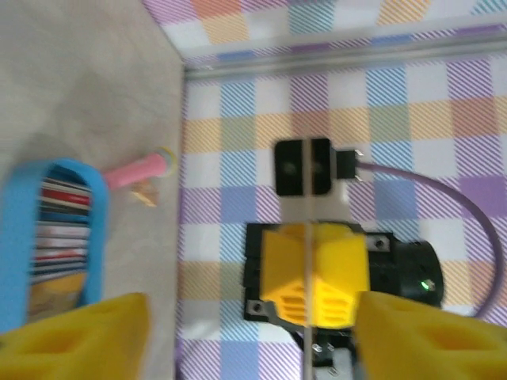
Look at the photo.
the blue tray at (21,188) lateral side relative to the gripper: Left
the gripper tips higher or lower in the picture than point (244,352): Higher
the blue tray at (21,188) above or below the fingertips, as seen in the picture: Above
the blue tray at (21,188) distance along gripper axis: 17 cm
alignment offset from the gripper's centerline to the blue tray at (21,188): Left by 20 cm, down by 4 cm
